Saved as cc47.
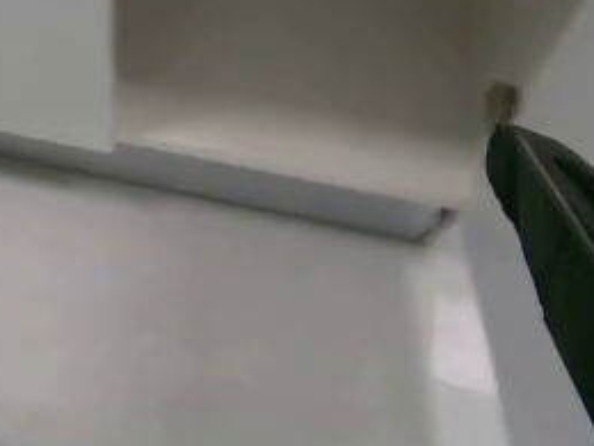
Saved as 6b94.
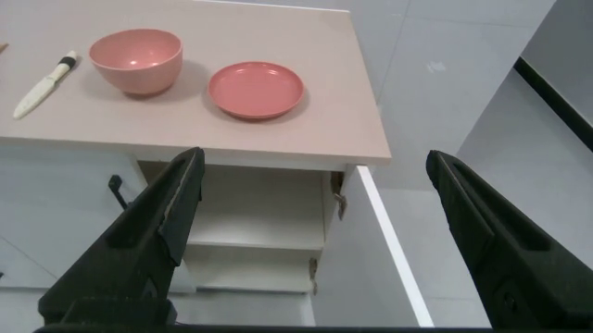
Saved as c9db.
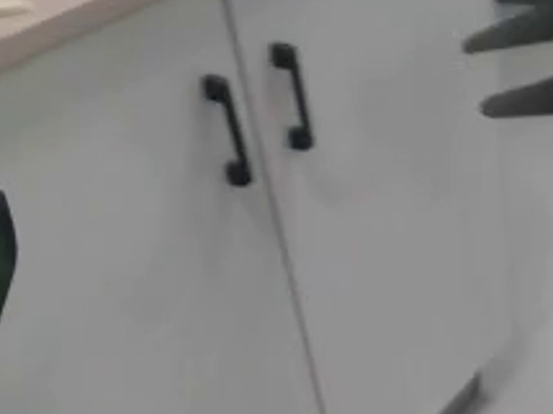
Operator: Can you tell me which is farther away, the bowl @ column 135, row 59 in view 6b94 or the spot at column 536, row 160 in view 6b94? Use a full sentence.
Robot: Comparing how far the bowl @ column 135, row 59 in view 6b94 and the spot at column 536, row 160 in view 6b94 are from the camera, the farther is the spot at column 536, row 160 in view 6b94.
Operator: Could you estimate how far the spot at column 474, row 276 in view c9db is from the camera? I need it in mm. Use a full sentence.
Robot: The range from the camera to the spot at column 474, row 276 in view c9db is 1162 mm.
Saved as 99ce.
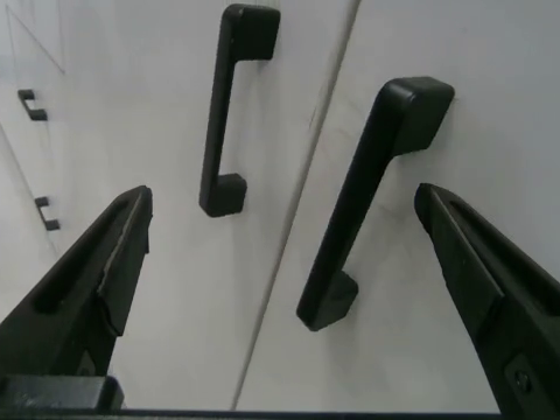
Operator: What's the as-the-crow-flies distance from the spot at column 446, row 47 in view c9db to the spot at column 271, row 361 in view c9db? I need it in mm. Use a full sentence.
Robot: From the spot at column 446, row 47 in view c9db to the spot at column 271, row 361 in view c9db it is 422 mm.
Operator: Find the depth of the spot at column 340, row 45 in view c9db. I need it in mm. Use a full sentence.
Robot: Seen from the camera, the spot at column 340, row 45 in view c9db lies at a depth of 856 mm.
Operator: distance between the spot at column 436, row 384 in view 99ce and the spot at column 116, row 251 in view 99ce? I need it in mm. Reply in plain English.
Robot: Straight-line distance, the spot at column 436, row 384 in view 99ce to the spot at column 116, row 251 in view 99ce: 127 mm.
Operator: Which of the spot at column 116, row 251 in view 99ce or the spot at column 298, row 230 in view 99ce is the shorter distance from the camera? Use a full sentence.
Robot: Looking at the spot at column 116, row 251 in view 99ce and the spot at column 298, row 230 in view 99ce, the camera sits closer to the spot at column 116, row 251 in view 99ce.
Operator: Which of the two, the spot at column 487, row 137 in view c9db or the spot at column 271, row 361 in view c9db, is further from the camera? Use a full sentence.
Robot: Of the spot at column 487, row 137 in view c9db and the spot at column 271, row 361 in view c9db, the one farther from the camera is the spot at column 487, row 137 in view c9db.
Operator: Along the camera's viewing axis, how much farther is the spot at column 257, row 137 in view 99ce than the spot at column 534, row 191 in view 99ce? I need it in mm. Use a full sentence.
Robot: The depth gap between the spot at column 534, row 191 in view 99ce and the farther spot at column 257, row 137 in view 99ce is 65 mm.
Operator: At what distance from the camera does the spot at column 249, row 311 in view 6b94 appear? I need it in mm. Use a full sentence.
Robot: The spot at column 249, row 311 in view 6b94 lies at roughly 1019 mm from the camera.
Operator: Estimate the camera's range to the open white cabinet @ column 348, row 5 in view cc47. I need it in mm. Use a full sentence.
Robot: Looking through the camera, the open white cabinet @ column 348, row 5 in view cc47 is about 913 mm away.
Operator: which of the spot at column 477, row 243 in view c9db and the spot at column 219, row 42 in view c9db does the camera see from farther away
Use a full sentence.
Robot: Of the spot at column 477, row 243 in view c9db and the spot at column 219, row 42 in view c9db, the one with the larger depth is the spot at column 477, row 243 in view c9db.
